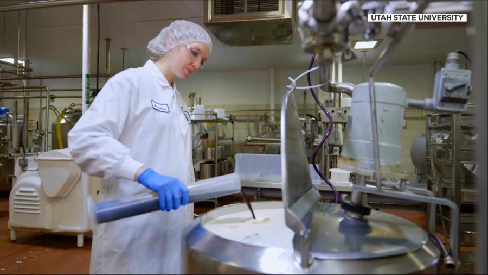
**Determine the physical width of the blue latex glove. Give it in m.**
0.11 meters.

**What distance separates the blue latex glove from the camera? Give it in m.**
1.21 meters.

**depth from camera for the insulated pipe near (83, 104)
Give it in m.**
2.81 meters.

